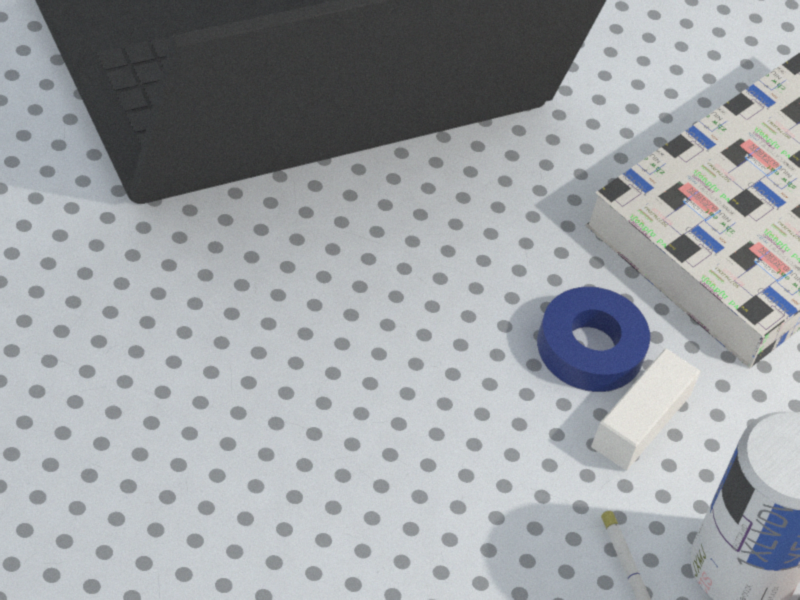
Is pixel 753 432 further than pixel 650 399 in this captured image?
No

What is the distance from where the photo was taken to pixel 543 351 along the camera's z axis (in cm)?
153.2

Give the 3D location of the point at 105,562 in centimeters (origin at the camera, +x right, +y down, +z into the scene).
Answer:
(-16.9, 15.0, 140.2)

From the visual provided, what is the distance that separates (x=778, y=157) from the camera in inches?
64.02

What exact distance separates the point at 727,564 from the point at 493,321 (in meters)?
0.235

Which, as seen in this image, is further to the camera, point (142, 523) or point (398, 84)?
point (398, 84)

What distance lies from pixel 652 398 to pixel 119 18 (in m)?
0.451

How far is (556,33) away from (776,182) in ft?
0.589

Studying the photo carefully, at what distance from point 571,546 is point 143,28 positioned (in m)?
0.469

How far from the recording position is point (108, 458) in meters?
1.446

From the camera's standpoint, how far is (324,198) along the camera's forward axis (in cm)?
159.2

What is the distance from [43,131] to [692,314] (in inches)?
17.22

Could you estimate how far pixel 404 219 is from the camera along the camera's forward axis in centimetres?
159.1

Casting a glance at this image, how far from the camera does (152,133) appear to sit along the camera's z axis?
1481 mm

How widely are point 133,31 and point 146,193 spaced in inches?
5.68

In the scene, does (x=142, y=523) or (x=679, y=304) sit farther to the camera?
(x=679, y=304)

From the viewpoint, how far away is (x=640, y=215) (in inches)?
62.09

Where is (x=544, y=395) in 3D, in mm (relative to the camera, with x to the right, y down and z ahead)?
(90, 59, 1521)

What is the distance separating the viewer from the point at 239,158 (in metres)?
1.559

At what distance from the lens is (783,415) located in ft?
4.538

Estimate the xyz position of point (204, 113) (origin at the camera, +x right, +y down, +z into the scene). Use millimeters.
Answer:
(-119, -113, 1483)
